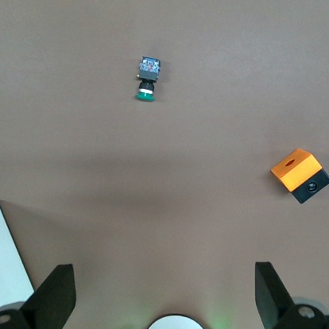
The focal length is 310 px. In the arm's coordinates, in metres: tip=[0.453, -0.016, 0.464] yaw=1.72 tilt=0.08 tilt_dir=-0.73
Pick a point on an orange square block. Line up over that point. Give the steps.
Orange square block: at (301, 175)
Going straight down, the gripper lands at: (192, 147)
Offset right in the image ≈ 0.199 m
Offset up in the image ≈ -0.042 m
Image right, in the arm's axes = (cos(yaw), sin(yaw)) = (cos(1.72), sin(1.72)) = (-0.149, 0.989)
Image up, in the arm's axes = (-sin(yaw), cos(yaw)) = (-0.989, -0.149)
Move = offset right * image right + offset up * image up = 0.199 * (-0.149, 0.989) + (-0.042) * (-0.989, -0.149) = (0.012, 0.203) m
New position = tip + move = (0.453, -0.016) + (0.012, 0.203) = (0.465, 0.187) m
Distance to move = sqrt(0.012^2 + 0.203^2) = 0.203 m
Lined up already (within 0.02 m)? 0.203 >= 0.02, so no
